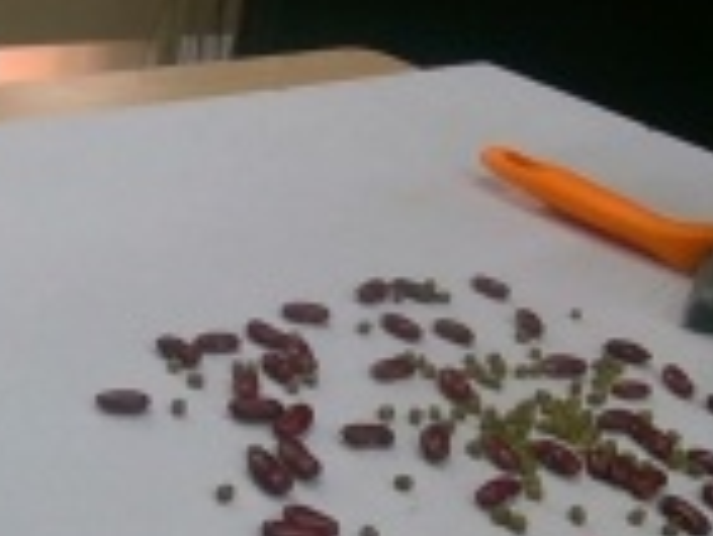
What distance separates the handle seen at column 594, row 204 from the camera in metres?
0.506 metres
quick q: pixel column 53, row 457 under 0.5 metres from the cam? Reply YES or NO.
YES
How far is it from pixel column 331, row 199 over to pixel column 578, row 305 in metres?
0.119 metres
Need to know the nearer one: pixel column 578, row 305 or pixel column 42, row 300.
Pixel column 42, row 300
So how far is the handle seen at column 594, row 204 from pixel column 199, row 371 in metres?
0.240 metres
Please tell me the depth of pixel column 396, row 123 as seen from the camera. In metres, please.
0.611 metres
